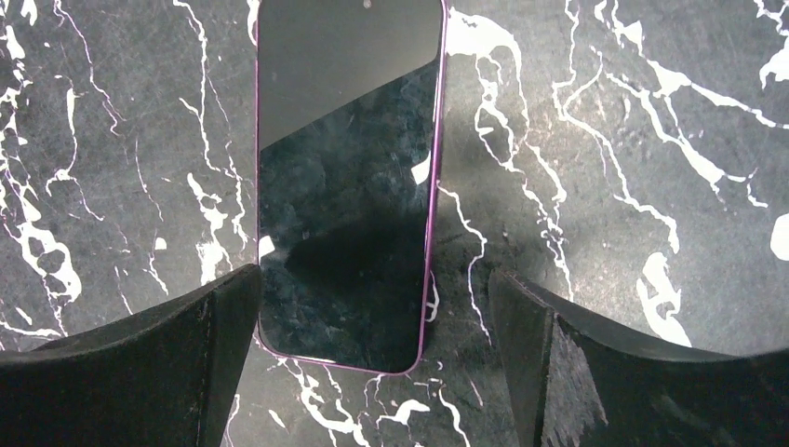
Measured from the camera, the phone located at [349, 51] is 15.1cm away.
In the left-right direction, the phone is displaced from the claw by 0.9cm left.
